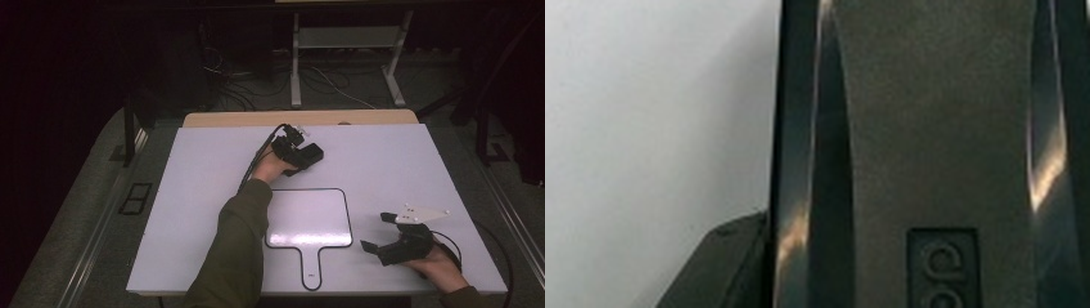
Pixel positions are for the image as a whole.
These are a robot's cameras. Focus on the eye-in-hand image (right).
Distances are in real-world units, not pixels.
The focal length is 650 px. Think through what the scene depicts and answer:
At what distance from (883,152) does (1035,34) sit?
0.028 m

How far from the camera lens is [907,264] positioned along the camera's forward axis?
0.080 meters

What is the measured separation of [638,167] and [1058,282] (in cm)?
8.8

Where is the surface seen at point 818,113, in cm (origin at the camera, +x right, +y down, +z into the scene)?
(0.0, -0.5, 9.0)

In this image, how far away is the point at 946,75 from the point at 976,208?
20 millimetres

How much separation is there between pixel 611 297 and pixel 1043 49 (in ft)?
0.291

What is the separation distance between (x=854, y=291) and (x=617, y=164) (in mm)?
73

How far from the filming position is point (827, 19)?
0.096 meters

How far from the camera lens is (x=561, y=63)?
14.6 centimetres

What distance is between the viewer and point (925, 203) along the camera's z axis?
0.271 ft

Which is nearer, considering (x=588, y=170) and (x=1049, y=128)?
(x=1049, y=128)

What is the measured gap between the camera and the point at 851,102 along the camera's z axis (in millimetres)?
90

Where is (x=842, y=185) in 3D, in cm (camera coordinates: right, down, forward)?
(0.3, 0.4, 8.5)

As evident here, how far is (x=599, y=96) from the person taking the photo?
5.59 inches

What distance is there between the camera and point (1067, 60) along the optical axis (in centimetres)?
8.9

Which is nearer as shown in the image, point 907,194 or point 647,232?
point 907,194

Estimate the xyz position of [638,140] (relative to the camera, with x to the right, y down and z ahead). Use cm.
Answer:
(-3.6, -0.2, 13.7)

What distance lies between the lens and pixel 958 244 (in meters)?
0.080

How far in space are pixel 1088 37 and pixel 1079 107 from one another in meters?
0.012

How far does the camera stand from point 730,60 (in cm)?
14.3
